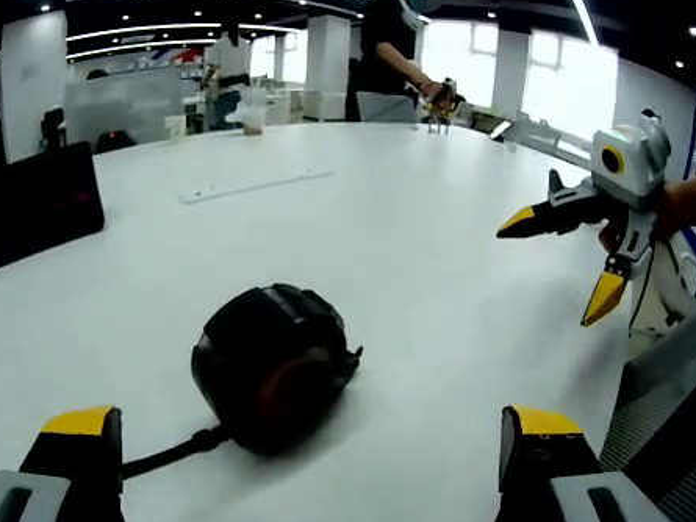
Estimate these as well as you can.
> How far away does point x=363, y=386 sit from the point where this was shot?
About 0.224 m from the camera.
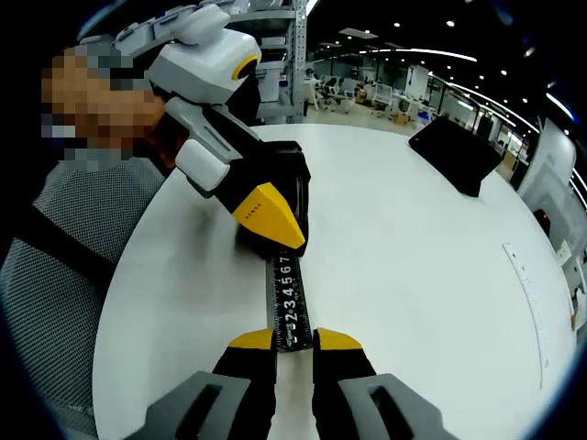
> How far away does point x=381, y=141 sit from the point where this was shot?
About 0.407 m from the camera.
